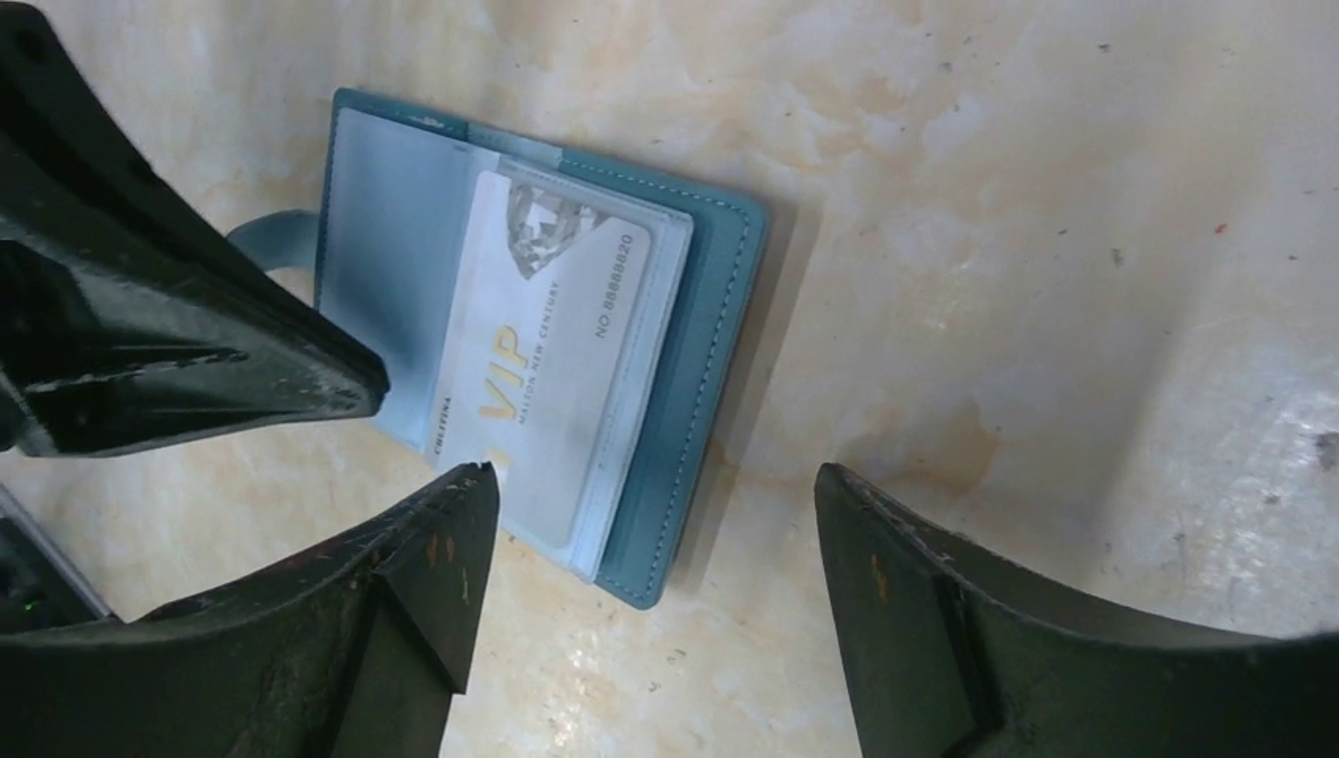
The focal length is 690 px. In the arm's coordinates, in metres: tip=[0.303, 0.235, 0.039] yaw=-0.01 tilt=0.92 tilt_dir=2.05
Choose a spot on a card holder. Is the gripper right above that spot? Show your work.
Card holder: at (727, 217)
Where the gripper would land: (677, 468)
Error right in the picture ≈ 0.012 m
Error up in the picture ≈ 0.056 m
Picture right, in the arm's axes = (cos(yaw), sin(yaw)) = (cos(-0.01), sin(-0.01)) = (1.000, -0.010)
Picture up, in the arm's axes = (-sin(yaw), cos(yaw)) = (0.010, 1.000)
Move = error right × picture right + error up × picture up = 0.012 × (1.000, -0.010) + 0.056 × (0.010, 1.000) = (0.013, 0.056) m
Goal = tip + move = (0.303, 0.235) + (0.013, 0.056) = (0.316, 0.291) m
Distance to move = √(0.013² + 0.056²) = 0.057 m
Lined up (within 0.02 m)? 0.057 ≥ 0.02, so no
